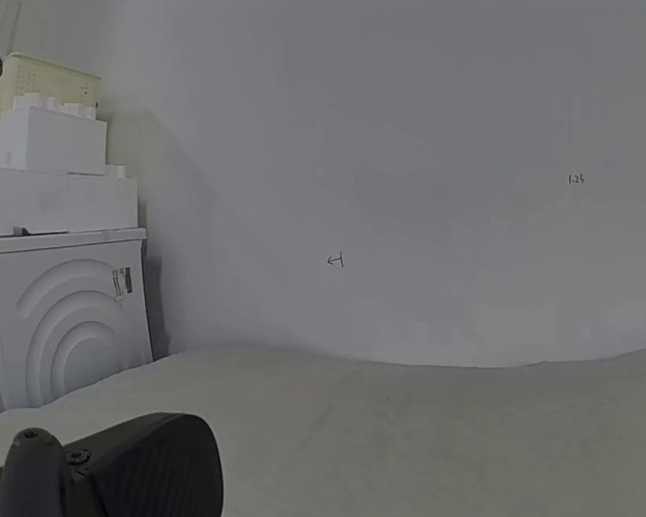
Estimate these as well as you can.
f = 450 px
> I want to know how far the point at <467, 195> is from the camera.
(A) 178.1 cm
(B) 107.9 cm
(B)
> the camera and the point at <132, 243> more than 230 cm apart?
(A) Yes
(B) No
(B)
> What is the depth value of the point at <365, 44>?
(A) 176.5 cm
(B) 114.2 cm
(B)
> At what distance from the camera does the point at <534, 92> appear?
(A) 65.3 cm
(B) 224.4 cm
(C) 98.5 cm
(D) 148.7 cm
(C)
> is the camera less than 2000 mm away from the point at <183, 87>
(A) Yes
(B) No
(A)
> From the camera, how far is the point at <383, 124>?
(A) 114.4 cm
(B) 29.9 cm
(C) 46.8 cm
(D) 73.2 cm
(A)
